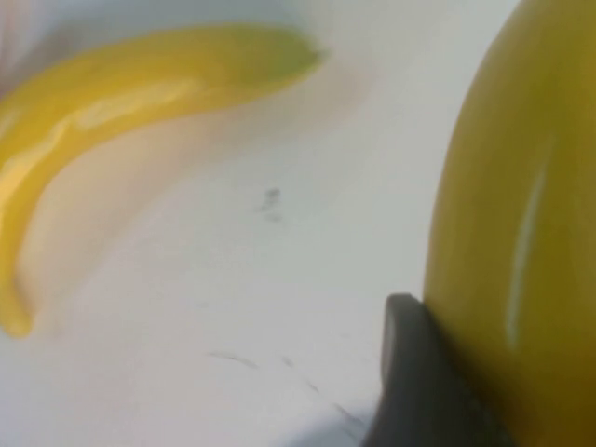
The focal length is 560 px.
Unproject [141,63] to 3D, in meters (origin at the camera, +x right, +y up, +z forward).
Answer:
(-0.065, 0.073, 0.247)

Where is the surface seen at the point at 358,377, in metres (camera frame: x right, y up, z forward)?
(0.032, -0.071, 0.268)

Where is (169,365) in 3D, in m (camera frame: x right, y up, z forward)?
(-0.056, -0.063, 0.262)

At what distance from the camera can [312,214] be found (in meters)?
0.265

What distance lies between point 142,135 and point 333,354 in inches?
5.35

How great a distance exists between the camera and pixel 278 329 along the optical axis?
26.5 cm

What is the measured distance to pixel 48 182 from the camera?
0.251m

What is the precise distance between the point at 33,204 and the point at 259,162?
0.101 meters

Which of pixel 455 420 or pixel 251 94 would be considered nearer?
pixel 455 420

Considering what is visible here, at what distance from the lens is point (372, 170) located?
0.266 meters

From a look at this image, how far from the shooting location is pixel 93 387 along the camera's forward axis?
0.260 meters

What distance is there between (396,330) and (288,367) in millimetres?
171

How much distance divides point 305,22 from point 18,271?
0.567 ft

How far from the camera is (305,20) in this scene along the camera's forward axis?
258mm

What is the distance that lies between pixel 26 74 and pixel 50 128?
4.1cm

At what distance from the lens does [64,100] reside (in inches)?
9.32

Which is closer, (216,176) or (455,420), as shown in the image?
(455,420)

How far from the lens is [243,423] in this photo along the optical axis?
0.869 feet

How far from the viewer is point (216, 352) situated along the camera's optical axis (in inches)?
10.35

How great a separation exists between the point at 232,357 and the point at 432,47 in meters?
0.174
